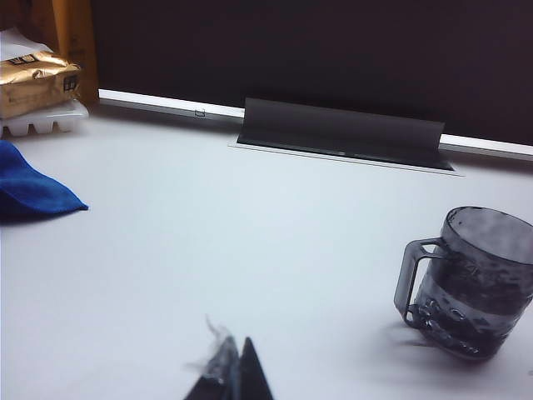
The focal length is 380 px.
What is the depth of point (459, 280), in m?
0.27
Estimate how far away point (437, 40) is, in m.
0.65
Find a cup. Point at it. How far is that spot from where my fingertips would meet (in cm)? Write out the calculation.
Where the fingertips would meet: at (236, 352), depth ≈ 9.5 cm
Cup: at (475, 295), depth ≈ 27.0 cm
Forward = object depth - fingertip depth = 27.0 - 9.5 = 17.5 cm
Right of the fingertips ≈ 15.2 cm
Down from the fingertips ≈ 2.9 cm
Straight-line distance = √(forward² + right² + down²) = √(17.5² + 15.2² + 2.9²) = 23.4 cm
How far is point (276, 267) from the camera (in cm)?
36.6
